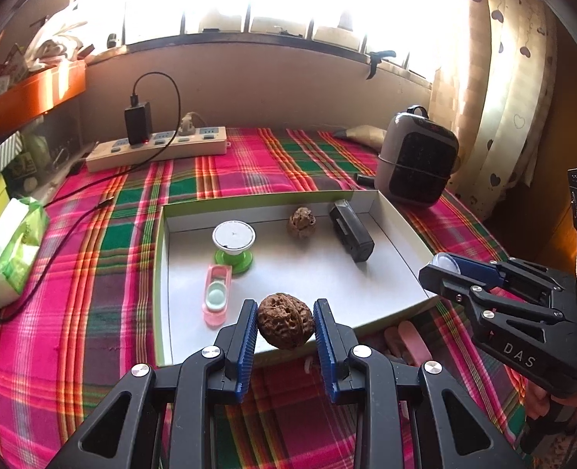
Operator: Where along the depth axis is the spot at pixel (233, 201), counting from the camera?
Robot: In camera coordinates, the spot at pixel (233, 201) has a depth of 218 mm.
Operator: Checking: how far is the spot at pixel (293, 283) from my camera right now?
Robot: The range from the camera to the spot at pixel (293, 283) is 198 mm.
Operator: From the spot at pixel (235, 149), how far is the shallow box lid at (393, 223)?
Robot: As the crow flies, the spot at pixel (235, 149) to the shallow box lid at (393, 223) is 277 mm.
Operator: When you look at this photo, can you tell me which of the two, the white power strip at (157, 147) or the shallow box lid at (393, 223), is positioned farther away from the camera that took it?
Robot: Between the white power strip at (157, 147) and the shallow box lid at (393, 223), the one lying at greater depth is the white power strip.
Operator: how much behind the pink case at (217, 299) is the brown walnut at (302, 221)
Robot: The distance from the camera to the brown walnut at (302, 221) minus the distance to the pink case at (217, 299) comes out to 69 mm.
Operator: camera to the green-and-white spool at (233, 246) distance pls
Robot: The green-and-white spool at (233, 246) appears at a camera distance of 176 mm.
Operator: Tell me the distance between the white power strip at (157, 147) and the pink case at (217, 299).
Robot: In the real scene, the white power strip at (157, 147) and the pink case at (217, 299) are separated by 289 mm, point to point.
